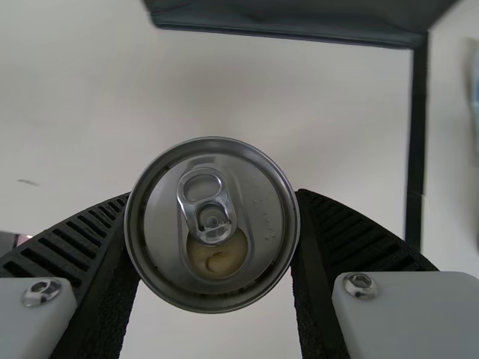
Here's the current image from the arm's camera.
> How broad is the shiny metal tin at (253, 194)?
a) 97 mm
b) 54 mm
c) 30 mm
b
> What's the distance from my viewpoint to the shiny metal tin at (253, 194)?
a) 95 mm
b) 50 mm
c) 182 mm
a
